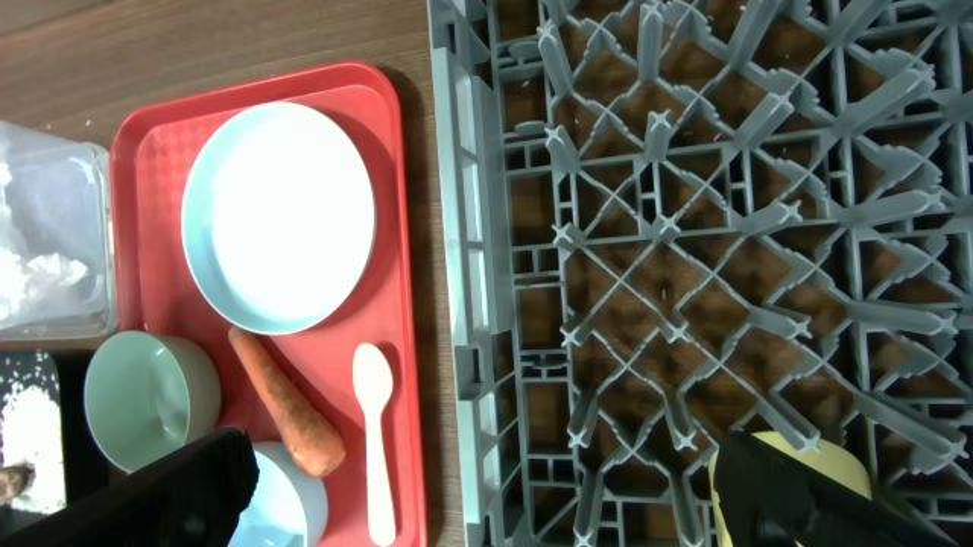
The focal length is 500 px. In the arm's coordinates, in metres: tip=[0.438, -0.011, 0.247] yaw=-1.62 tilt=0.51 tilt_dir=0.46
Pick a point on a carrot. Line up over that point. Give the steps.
Carrot: pixel (309, 433)
Going straight down, the gripper lands at: (578, 329)
Offset right in the picture: about -0.199 m
Offset up in the picture: about -0.084 m
Picture right, in the arm's axes = (cos(yaw), sin(yaw)) = (cos(-1.62), sin(-1.62)) = (-0.049, -0.999)
Picture up, in the arm's axes = (-sin(yaw), cos(yaw)) = (0.999, -0.049)
Move = offset right * picture right + offset up * picture up = -0.199 * (-0.049, -0.999) + (-0.084) * (0.999, -0.049) = (-0.074, 0.203) m
New position = tip + move = (0.438, -0.011) + (-0.074, 0.203) = (0.364, 0.192) m
Length of the move = sqrt((-0.074)^2 + 0.203^2) = 0.216 m
Lined up already (within 0.02 m)? 0.216 >= 0.02, so no
